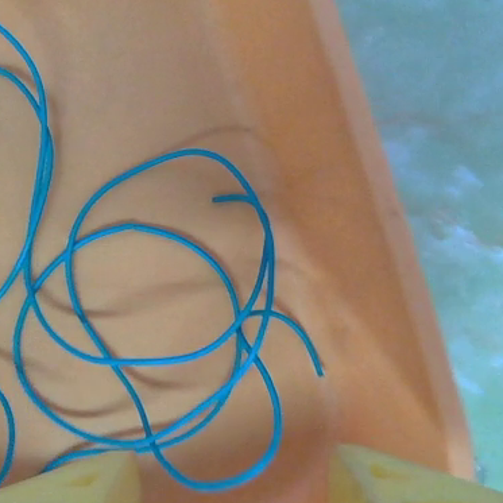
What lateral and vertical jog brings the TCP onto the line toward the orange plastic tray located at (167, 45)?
left 2.0 centimeters and up 6.6 centimeters
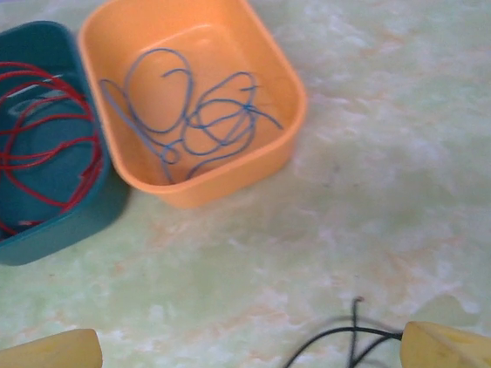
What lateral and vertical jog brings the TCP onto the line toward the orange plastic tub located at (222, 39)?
left 2.6 centimeters and up 8.7 centimeters
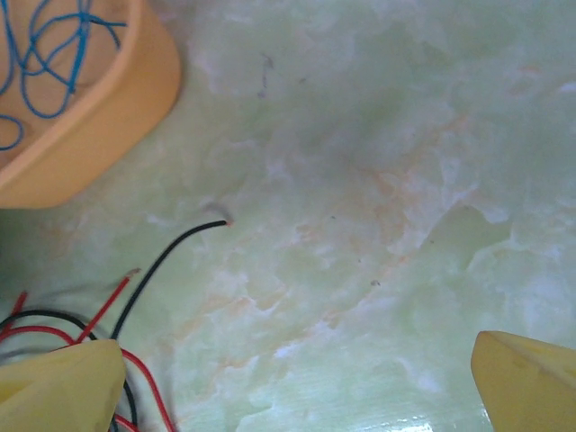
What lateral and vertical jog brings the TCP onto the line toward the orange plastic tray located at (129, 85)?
left 7.6 centimeters and up 6.0 centimeters
